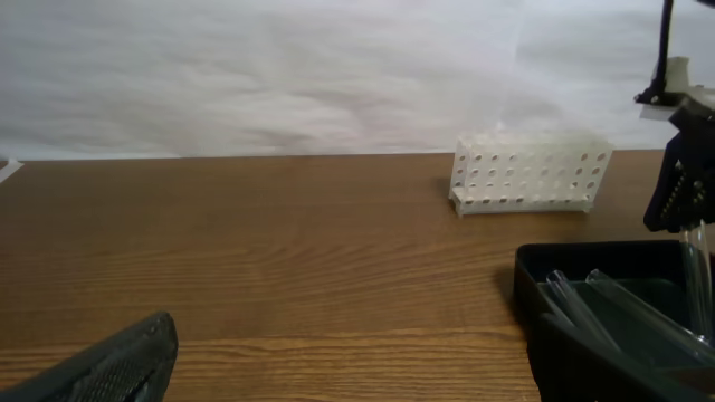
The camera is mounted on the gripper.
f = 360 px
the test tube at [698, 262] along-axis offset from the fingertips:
0.199m
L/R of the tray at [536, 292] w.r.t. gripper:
Right
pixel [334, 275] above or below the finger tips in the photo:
Above
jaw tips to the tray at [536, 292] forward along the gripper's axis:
0.174m
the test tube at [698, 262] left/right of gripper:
Right
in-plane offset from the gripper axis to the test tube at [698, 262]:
0.286m right, 0.109m down
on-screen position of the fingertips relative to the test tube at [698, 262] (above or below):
Below
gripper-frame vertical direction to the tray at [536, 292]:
Down
